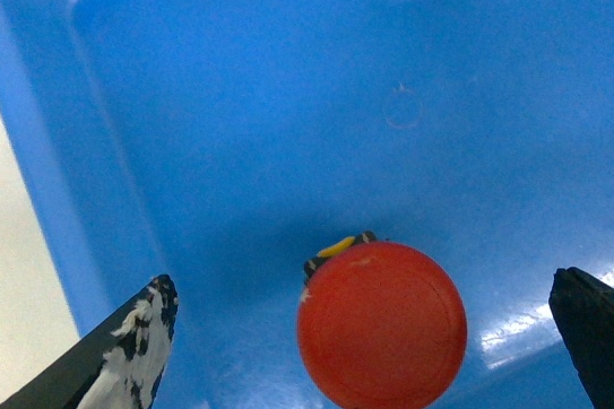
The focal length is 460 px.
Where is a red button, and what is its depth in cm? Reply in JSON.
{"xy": [382, 330], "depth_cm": 10.0}
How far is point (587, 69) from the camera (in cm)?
18.7
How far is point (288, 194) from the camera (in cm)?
18.2
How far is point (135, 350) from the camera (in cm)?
7.8
